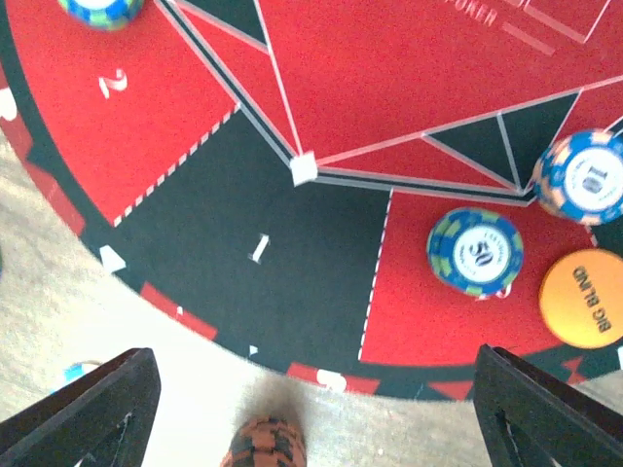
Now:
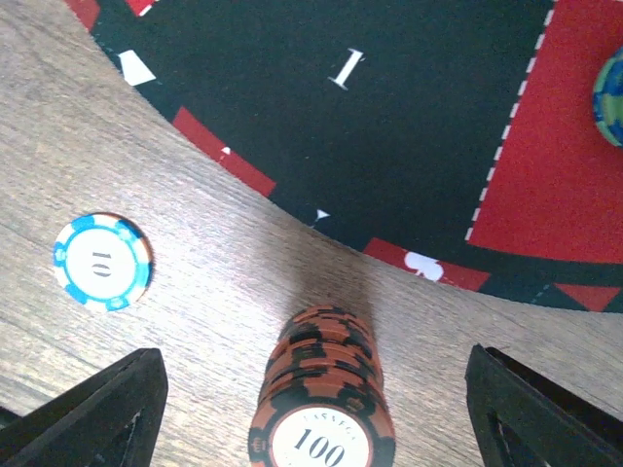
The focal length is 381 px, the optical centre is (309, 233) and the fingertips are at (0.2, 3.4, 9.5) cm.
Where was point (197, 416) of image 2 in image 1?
out of view
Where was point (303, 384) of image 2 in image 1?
out of view
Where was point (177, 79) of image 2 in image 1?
[141, 262]
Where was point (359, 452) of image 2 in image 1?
out of view
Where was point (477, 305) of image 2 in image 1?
[375, 405]
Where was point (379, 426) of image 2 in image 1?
out of view
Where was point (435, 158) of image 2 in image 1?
[328, 303]
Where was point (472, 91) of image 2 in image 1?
[347, 257]
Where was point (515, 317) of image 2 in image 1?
[405, 411]
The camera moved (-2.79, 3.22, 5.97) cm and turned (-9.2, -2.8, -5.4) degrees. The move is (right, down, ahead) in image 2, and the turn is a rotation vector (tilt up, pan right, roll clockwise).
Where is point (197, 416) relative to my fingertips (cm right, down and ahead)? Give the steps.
In image 1: out of view, so can't triangulate
Depth by eye ≈ 16.5 cm
Right of the camera = (x - centre x) * depth / focal length = (197 - 309) * 16.5 / 381 = -4.9 cm
Down from the camera = (y - centre y) * depth / focal length = (416 - 233) * 16.5 / 381 = 7.9 cm
From the fingertips = (right, down, depth) - fingertips = (-4.9, 7.9, 16.5) - (0.2, 3.4, 9.5) = (-5.1, 4.5, 7.0) cm
Would the fingertips close on that exact spot? no
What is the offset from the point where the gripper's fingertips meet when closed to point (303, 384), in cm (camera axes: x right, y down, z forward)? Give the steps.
In image 1: out of view, so can't triangulate
Depth by eye ≈ 10.2 cm
Right of the camera = (x - centre x) * depth / focal length = (303 - 309) * 10.2 / 381 = -0.2 cm
Down from the camera = (y - centre y) * depth / focal length = (384 - 233) * 10.2 / 381 = 4.0 cm
From the fingertips = (right, down, depth) - fingertips = (-0.2, 4.0, 10.2) - (0.2, 3.4, 9.5) = (-0.4, 0.6, 0.7) cm
Would the fingertips close on that exact spot? yes
